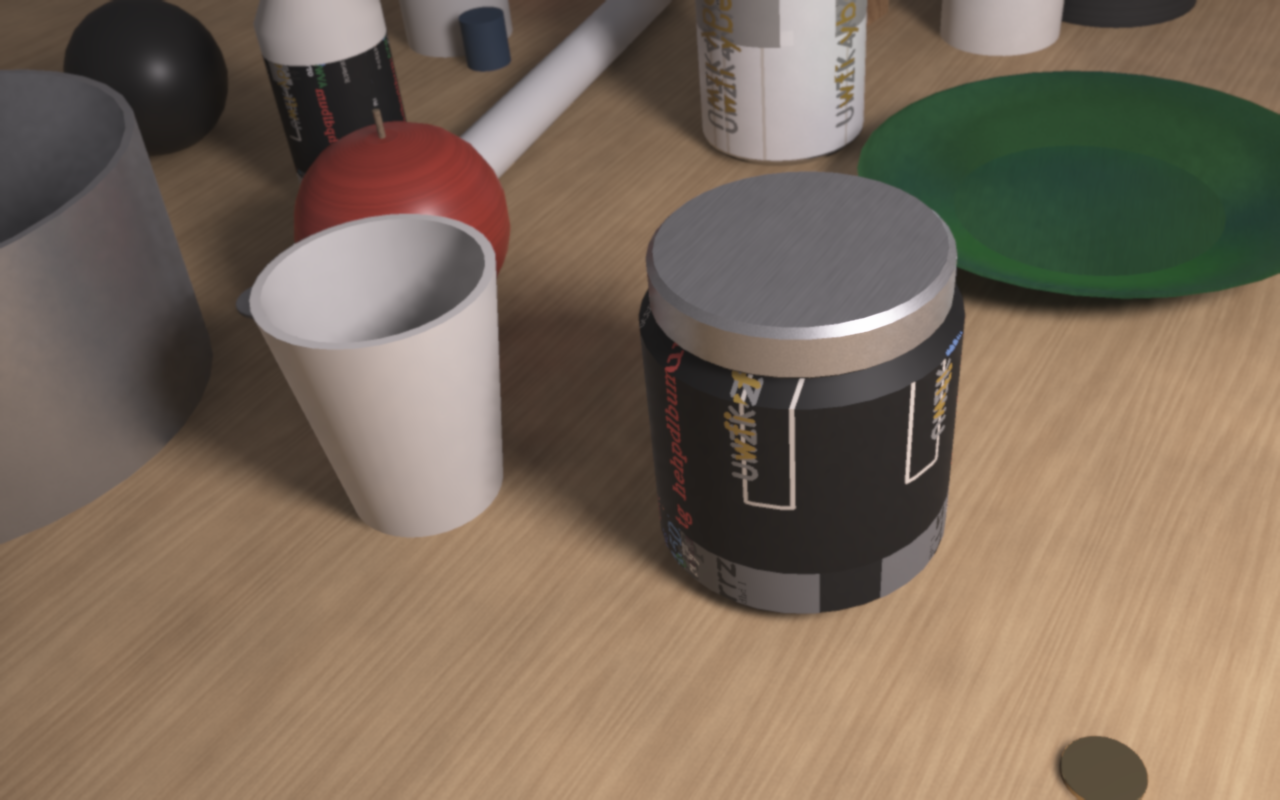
the depth at the coin located at (1103, 770) in cm? Answer: 29.3 centimetres
Please work out how wide the cup is. Use cm. Answer: 6.1 centimetres
What's nearer the camera in this picture, the cup or the ball? Answer: the cup
How long is the cup physically in cm? Answer: 9.7 centimetres
